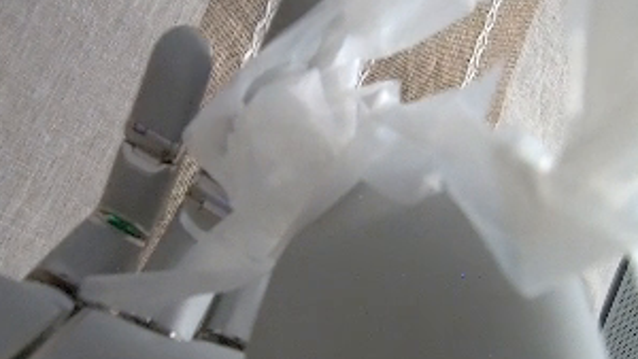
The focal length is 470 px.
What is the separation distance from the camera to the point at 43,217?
1.232 feet

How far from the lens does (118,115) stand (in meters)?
0.40

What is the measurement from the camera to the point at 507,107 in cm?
55.6

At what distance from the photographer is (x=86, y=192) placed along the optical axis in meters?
0.39

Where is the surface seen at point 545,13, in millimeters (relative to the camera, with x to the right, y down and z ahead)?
(260, -174, 586)

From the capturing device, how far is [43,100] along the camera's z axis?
1.253ft

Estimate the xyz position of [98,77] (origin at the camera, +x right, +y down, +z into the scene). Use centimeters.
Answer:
(-18.8, -7.9, 40.0)

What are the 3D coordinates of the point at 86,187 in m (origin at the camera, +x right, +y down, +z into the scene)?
(-0.199, 0.008, 0.391)

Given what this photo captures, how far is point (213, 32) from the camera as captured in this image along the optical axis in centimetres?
44.1

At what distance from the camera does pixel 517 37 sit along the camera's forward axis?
567mm

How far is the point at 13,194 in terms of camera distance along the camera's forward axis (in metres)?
0.37

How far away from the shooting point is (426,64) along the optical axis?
516mm
